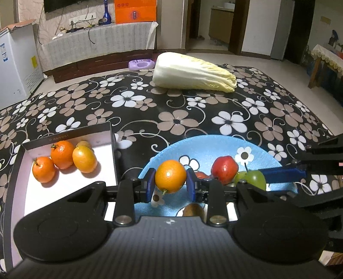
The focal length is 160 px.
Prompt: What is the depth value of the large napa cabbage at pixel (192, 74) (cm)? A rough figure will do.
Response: 33 cm from the camera.

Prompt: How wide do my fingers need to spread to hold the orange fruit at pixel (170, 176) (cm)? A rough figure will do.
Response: It's about 3 cm across.

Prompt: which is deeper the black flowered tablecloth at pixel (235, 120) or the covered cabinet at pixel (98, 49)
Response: The covered cabinet is the farther one.

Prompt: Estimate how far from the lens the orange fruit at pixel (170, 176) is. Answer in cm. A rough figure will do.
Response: 14 cm, roughly.

